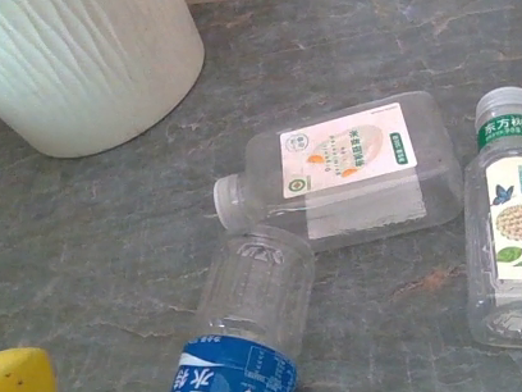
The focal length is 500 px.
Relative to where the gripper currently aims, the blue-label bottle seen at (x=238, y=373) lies 1.2 in to the left and 4.7 in down.
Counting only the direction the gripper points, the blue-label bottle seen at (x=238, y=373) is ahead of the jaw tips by 4.4 in.
